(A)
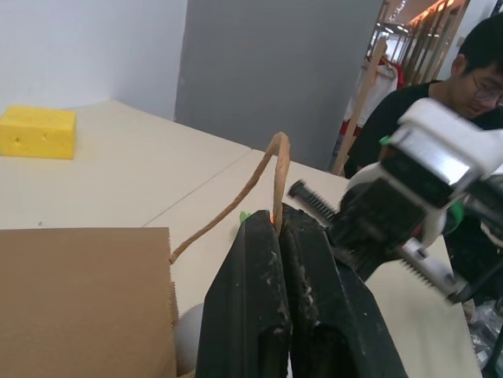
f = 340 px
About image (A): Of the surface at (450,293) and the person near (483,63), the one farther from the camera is the person near (483,63).
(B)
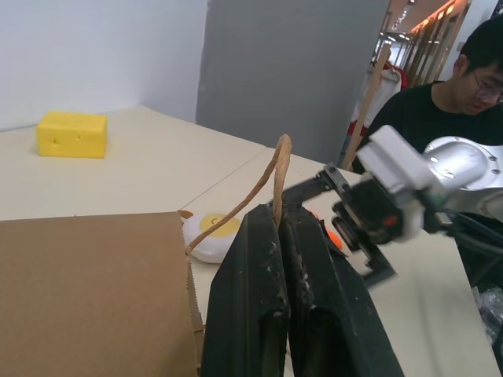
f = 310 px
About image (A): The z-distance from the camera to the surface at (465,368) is 0.33m.
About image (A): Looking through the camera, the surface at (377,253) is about 0.19m away.
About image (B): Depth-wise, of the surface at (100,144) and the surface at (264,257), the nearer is the surface at (264,257).
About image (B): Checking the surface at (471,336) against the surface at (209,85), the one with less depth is the surface at (471,336).
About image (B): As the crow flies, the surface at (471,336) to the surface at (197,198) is 0.37m.
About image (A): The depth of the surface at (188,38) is 0.93m.
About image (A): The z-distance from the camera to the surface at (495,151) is 0.15m.
